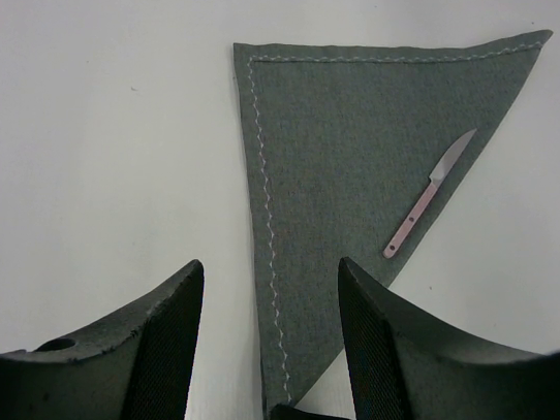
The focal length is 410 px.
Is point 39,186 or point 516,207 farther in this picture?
point 516,207

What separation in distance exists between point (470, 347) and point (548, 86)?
0.68 m

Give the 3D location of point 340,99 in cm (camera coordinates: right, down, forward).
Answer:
(8.1, -14.8, 54.3)

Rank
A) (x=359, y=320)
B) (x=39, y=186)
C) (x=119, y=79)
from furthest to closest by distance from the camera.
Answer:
(x=119, y=79)
(x=39, y=186)
(x=359, y=320)

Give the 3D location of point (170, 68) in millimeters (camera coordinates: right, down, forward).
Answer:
(-142, -185, 525)

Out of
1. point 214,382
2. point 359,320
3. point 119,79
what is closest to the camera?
point 359,320

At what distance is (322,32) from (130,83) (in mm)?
278

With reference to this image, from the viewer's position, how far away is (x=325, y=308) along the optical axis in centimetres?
44.0

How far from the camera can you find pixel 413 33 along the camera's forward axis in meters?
0.61

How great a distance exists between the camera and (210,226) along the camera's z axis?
457mm

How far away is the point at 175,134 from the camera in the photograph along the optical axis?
491mm

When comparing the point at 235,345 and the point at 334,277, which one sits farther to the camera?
the point at 334,277

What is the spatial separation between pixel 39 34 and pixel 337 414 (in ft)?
1.91

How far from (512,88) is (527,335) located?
1.149 feet

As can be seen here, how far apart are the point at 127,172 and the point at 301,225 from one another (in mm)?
210

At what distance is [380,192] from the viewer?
1.644 feet

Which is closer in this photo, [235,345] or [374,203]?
[235,345]

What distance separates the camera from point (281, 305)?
17.06 inches

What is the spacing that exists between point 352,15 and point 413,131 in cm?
20.6

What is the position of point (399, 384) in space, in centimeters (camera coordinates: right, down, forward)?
(2.3, 3.3, 7.7)

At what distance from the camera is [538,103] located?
23.24 inches

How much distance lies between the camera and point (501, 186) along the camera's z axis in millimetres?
530

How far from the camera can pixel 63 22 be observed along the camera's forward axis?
1.730 ft
